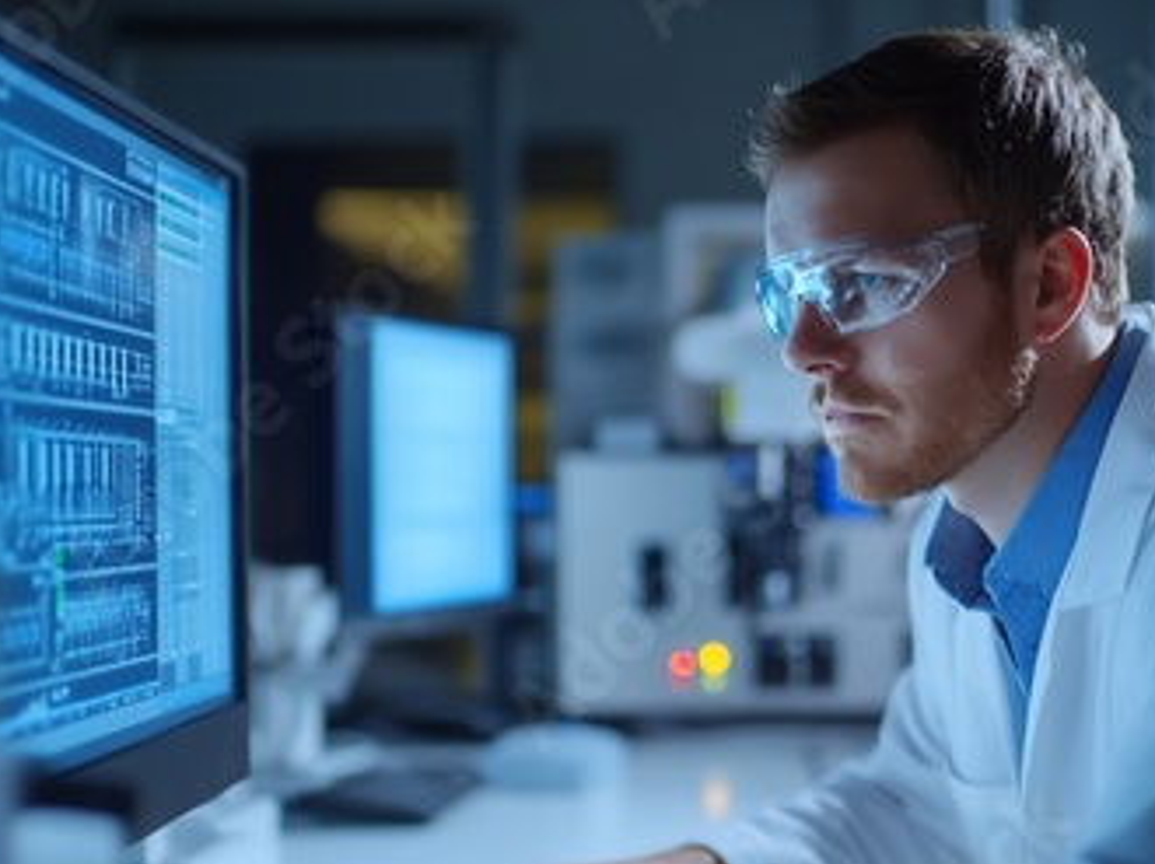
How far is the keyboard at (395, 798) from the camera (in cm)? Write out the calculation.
Endpoints: (292, 796), (464, 794)
Real size ≈ 18.8 cm
Size in the image = √((464 - 292)² + (796 - 794)²) = 172 px
Focal length ≈ 1410 px
Depth = focal length · real size / size in the image = 1410 · 18.8 / 172 = 154.1 cm
